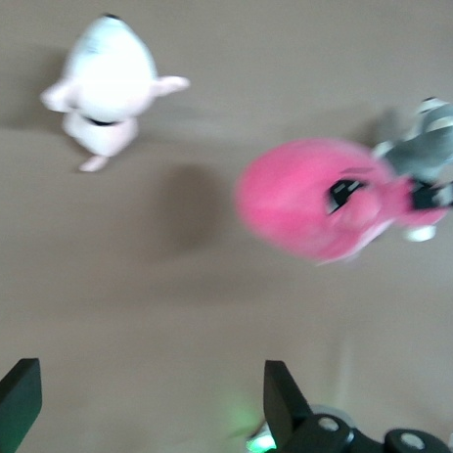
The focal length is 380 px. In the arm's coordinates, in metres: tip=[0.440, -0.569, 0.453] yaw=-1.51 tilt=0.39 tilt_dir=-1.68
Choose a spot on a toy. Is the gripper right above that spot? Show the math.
Toy: pixel (109, 83)
Going straight down, the gripper lands at: (57, 239)
Offset right in the picture ≈ 0.052 m
Offset up in the picture ≈ 0.193 m
Picture right, in the arm's axes = (cos(yaw), sin(yaw)) = (cos(-1.51), sin(-1.51)) = (0.061, -0.998)
Picture up, in the arm's axes = (-sin(yaw), cos(yaw)) = (0.998, 0.061)
Move = offset right × picture right + offset up × picture up = 0.052 × (0.061, -0.998) + 0.193 × (0.998, 0.061) = (0.196, -0.040) m
Target = tip + move = (0.440, -0.569) + (0.196, -0.040) = (0.636, -0.609) m
Distance to move = √(0.196² + (-0.040)²) = 0.200 m
Lined up (within 0.02 m)? 0.200 ≥ 0.02, so no
